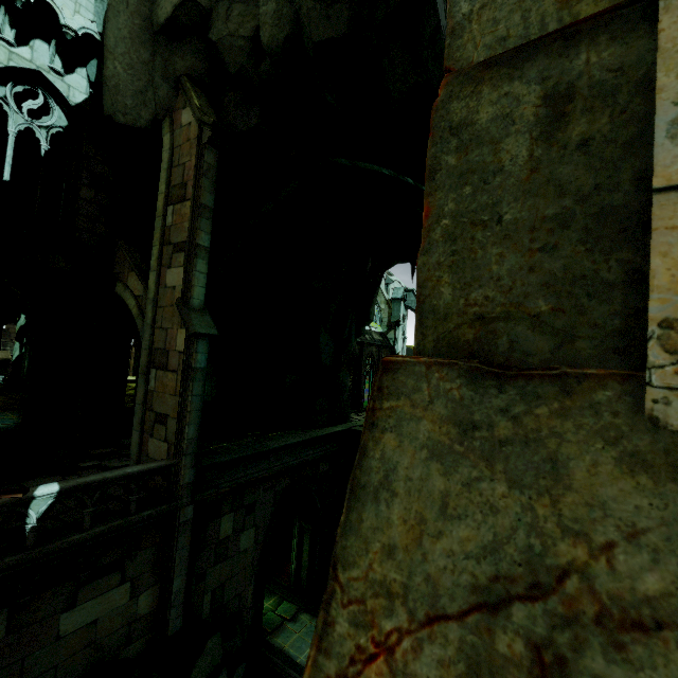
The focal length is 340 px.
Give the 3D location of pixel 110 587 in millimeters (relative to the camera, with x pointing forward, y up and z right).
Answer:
(8508, -6235, -5729)

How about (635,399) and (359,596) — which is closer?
(635,399)

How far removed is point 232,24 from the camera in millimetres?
10641

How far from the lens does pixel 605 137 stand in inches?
29.8

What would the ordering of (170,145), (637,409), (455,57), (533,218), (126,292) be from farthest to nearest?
(126,292) > (170,145) > (455,57) > (533,218) > (637,409)

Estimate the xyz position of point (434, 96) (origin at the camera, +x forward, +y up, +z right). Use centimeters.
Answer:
(745, 532, 211)

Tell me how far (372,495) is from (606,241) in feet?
2.55

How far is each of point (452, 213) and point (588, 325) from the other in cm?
43

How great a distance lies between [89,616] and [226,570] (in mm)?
4192

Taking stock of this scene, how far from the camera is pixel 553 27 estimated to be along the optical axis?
83cm

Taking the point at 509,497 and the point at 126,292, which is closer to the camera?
the point at 509,497

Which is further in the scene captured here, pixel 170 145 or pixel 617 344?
pixel 170 145

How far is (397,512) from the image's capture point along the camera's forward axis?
2.52 feet

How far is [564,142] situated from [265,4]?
1145 cm

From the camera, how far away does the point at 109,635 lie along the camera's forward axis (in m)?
8.53

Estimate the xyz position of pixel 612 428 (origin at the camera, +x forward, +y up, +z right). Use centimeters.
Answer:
(65, -17, 53)

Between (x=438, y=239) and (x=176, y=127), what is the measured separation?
13695 mm

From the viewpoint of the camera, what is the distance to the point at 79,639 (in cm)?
799

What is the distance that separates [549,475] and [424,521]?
0.27m

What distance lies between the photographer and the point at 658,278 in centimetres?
64

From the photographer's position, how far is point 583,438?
67cm

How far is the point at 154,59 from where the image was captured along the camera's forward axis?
36.9 feet

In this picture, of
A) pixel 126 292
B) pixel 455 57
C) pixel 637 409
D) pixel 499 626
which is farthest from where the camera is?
pixel 126 292
